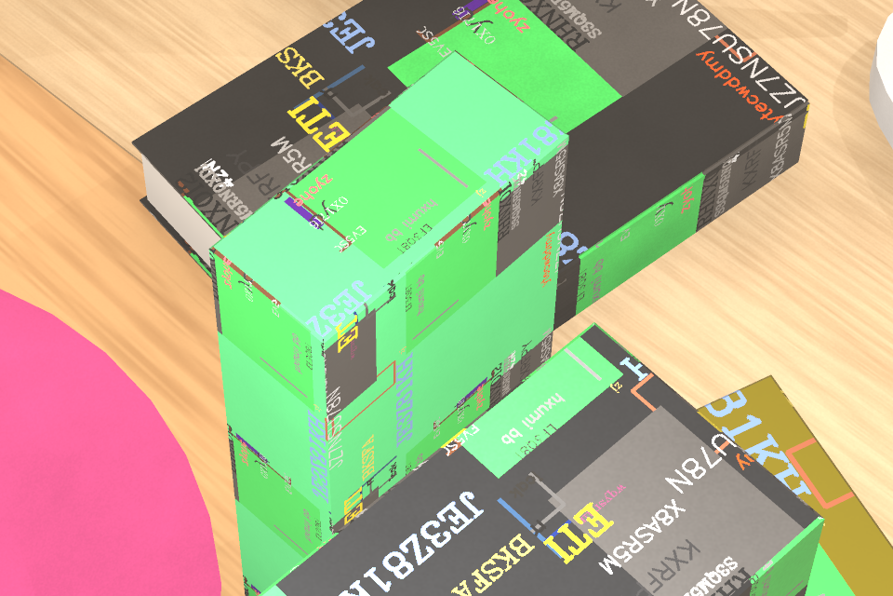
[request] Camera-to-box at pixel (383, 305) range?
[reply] The camera's distance to the box at pixel (383, 305) comes out to 25.0 inches.
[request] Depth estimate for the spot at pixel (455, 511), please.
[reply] The camera's distance to the spot at pixel (455, 511) comes out to 18.7 inches.
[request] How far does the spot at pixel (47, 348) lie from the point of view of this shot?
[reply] In this image, the depth of the spot at pixel (47, 348) is roughly 32.0 inches.
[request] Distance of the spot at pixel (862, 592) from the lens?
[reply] The spot at pixel (862, 592) lies at roughly 24.2 inches from the camera.
